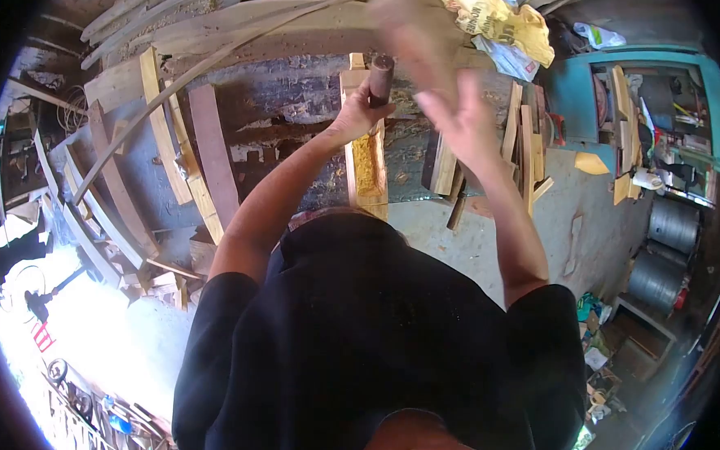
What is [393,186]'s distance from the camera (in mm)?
625

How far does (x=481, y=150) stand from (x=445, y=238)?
130.7cm

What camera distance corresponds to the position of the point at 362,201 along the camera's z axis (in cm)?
56.9

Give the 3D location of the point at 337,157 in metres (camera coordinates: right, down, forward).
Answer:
(-0.053, -0.160, 0.583)

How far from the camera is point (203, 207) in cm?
53.6

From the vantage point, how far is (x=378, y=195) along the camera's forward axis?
0.583 metres

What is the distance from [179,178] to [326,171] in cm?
38.3

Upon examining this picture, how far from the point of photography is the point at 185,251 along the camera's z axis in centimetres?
120.4

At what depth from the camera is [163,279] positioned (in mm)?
1153

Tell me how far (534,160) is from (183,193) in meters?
1.025

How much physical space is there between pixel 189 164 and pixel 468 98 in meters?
0.600

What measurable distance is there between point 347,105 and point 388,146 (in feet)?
0.856

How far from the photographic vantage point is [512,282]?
0.321m

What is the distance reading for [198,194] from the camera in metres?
0.525

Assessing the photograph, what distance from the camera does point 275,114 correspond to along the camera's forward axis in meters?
0.533

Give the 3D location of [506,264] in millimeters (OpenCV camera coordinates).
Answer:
(216, 59, 321)

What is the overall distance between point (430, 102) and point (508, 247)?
0.714 feet

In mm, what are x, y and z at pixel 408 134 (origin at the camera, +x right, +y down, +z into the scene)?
(121, -227, 593)
